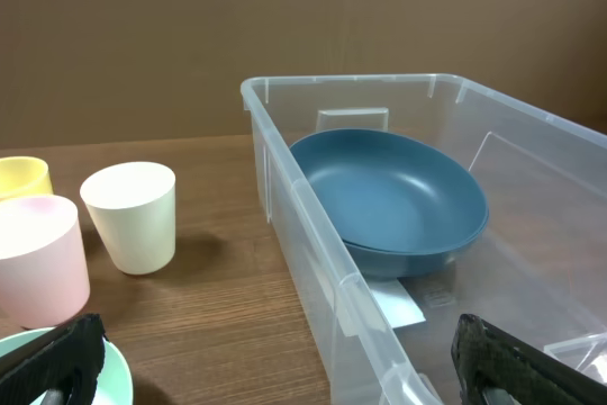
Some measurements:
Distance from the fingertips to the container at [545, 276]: 35.4 cm.
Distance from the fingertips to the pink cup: 27.7 cm.
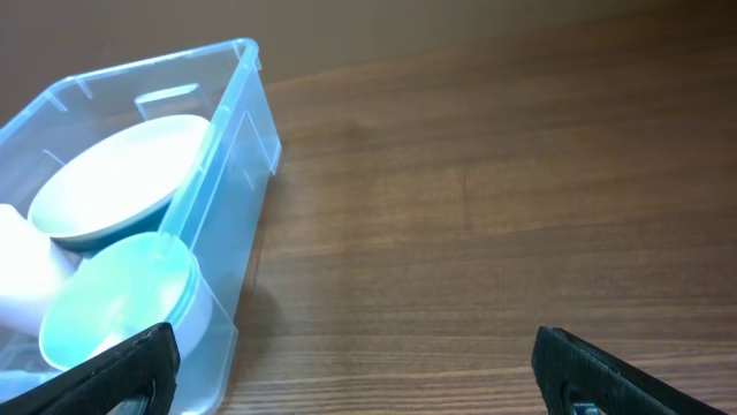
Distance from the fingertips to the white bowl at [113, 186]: 44.7 cm.
